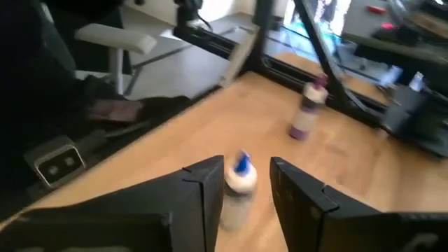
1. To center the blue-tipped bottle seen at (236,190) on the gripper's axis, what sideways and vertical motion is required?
0.3 centimeters left; 7.8 centimeters down
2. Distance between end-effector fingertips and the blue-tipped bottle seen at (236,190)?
11.5 centimeters
